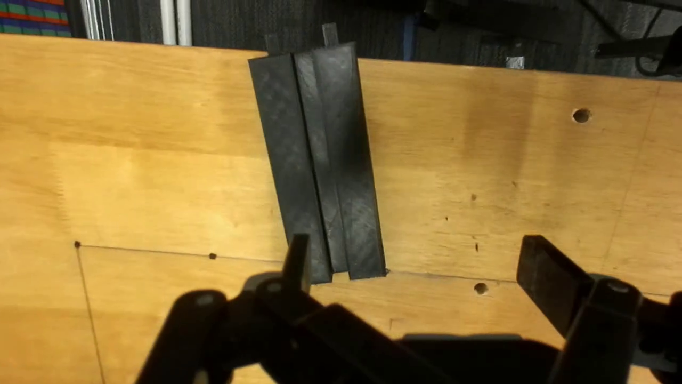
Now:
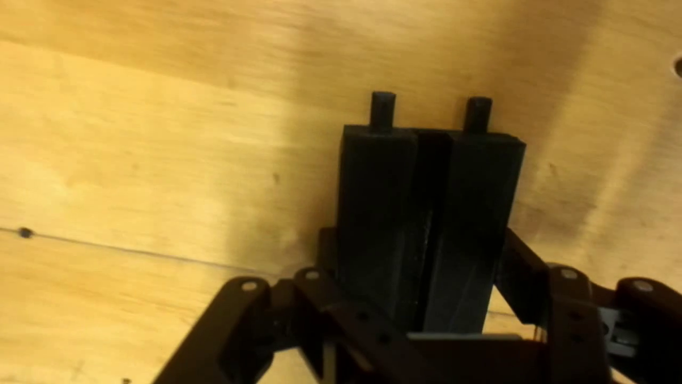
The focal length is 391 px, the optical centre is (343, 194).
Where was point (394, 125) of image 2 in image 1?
hidden
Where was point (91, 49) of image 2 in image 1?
[248, 152]
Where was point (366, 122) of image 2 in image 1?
hidden
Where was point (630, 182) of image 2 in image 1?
[566, 186]
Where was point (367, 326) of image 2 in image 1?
on the gripper
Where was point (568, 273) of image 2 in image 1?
on the gripper
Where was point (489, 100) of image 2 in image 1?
hidden
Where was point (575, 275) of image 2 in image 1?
on the gripper
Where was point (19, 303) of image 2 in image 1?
hidden
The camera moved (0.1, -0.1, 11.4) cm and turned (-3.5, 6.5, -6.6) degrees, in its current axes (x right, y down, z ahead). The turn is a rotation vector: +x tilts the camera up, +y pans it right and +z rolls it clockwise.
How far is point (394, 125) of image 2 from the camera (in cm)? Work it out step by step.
In image 1: hidden, so can't triangulate
Estimated depth ≈ 15.1 cm
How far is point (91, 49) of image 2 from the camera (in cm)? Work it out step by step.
In image 1: (248, 152)
Lens distortion: small
With the camera's turn undone = (248, 152) rotated by (3.5, -6.5, 6.6) degrees = (206, 112)
Disparity in x = 206 − 91 = 115 px
Pixels from centre = 206 − 343 = -137 px
Depth = (focal length × move right − pixels from centre × move ahead) / disparity = (391 × 0.1 − (-137) × 11.4) / 115 = (39.1 − (-1561.8)) / 115 = 1600.9 / 115 = 13.9 cm
